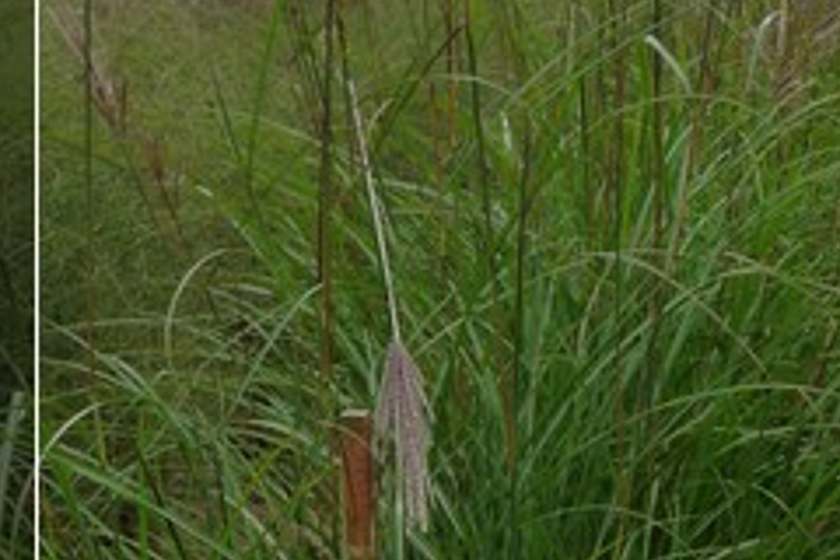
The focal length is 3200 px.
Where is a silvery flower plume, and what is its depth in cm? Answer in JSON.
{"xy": [407, 432], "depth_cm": 273.0}
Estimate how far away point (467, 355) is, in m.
3.459
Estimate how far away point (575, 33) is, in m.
3.896
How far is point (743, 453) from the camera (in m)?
3.712
